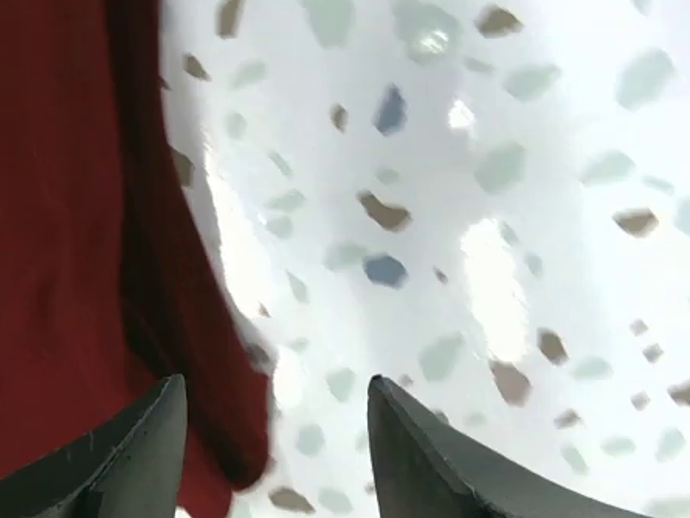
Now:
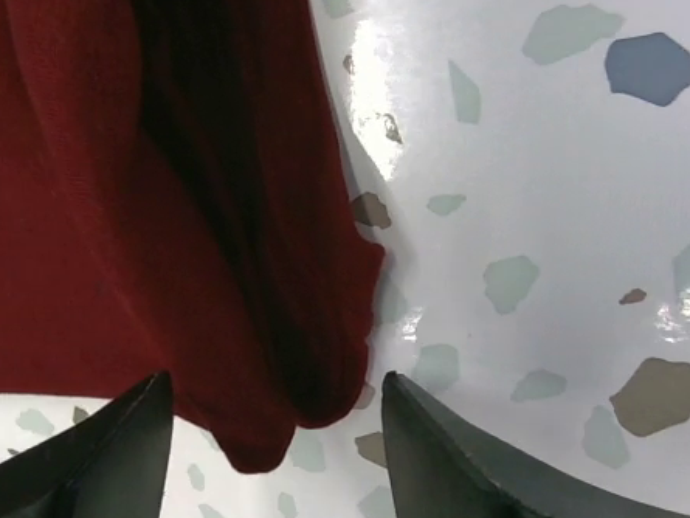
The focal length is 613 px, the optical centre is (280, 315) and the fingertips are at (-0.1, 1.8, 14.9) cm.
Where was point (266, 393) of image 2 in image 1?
[210, 475]
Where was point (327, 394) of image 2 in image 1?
[247, 467]
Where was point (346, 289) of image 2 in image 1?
[248, 402]
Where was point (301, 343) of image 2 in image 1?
[225, 440]
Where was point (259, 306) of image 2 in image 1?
[196, 422]
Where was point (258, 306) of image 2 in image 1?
[195, 422]
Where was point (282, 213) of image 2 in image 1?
[204, 364]
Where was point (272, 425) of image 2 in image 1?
[217, 491]
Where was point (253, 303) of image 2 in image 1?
[192, 421]
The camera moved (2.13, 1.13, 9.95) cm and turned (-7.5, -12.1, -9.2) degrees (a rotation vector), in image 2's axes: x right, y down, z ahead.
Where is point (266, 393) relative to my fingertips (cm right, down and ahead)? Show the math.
Same point in image 1: (210, 475)
Lens distortion: small
Without the rotation = (210, 475) rotated by (7.5, 12.1, 9.2) degrees = (322, 389)
Shift in x = 322 - 266 = 56 px
Pixels from centre = 322 - 280 = 42 px
Depth = (focal length × move right - pixels from centre × move ahead) / shift = (613 × 2.13 - 42 × 9.95) / 56 = (1305.69 - 417.9) / 56 = 887.79 / 56 = 15.9 cm
Right of the camera = (x - centre x) × depth / focal length = (266 - 280) × 15.9 / 613 = -0.4 cm
Down from the camera = (y - centre y) × depth / focal length = (393 - 315) × 15.9 / 613 = 2.0 cm
Offset = (right, down, depth) - fingertips = (-0.4, 2.0, 15.9) - (-0.1, 1.8, 14.9) = (-0.3, 0.2, 1.0) cm
Would the fingertips close on that exact spot? yes
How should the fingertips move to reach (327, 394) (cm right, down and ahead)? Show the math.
Same point in image 1: (247, 467)
Lens distortion: small
Without the rotation = (247, 467) rotated by (7.5, 12.1, 9.2) degrees = (359, 388)
Shift in x = 359 - 327 = 32 px
Pixels from centre = 359 - 280 = 79 px
Depth = (focal length × move right - pixels from centre × move ahead) / shift = (613 × 2.13 - 79 × 9.95) / 32 = (1305.69 - 786.05) / 32 = 519.64 / 32 = 16.2 cm
Right of the camera = (x - centre x) × depth / focal length = (327 - 280) × 16.2 / 613 = 1.2 cm
Down from the camera = (y - centre y) × depth / focal length = (394 - 315) × 16.2 / 613 = 2.1 cm
Offset = (right, down, depth) - fingertips = (1.2, 2.1, 16.2) - (-0.1, 1.8, 14.9) = (1.3, 0.3, 1.3) cm
Would the fingertips close on that exact spot? maybe
